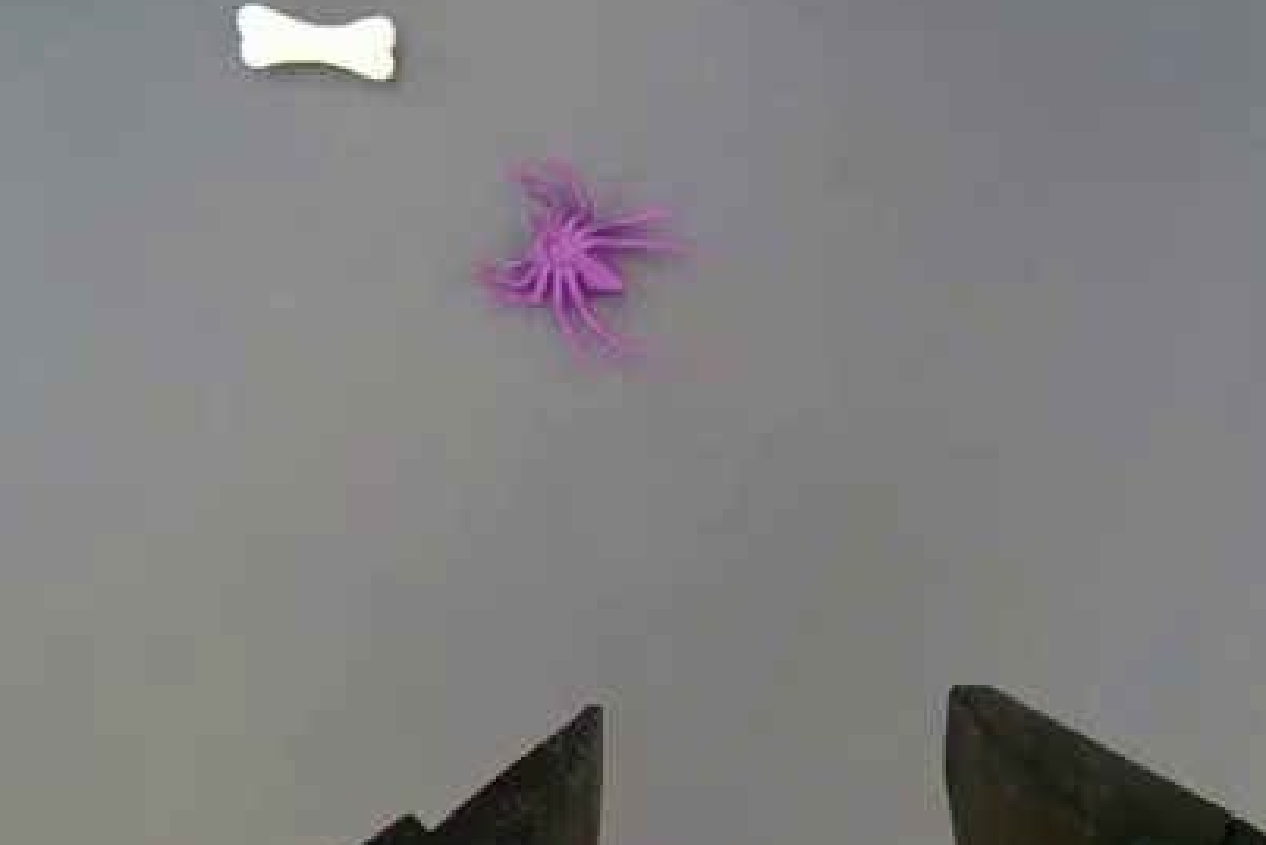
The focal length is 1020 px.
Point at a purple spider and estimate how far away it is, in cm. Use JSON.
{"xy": [567, 268], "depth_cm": 16.8}
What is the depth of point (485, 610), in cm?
17.3
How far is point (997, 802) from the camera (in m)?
0.09
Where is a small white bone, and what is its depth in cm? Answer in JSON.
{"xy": [281, 42], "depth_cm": 16.4}
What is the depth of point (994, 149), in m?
0.17
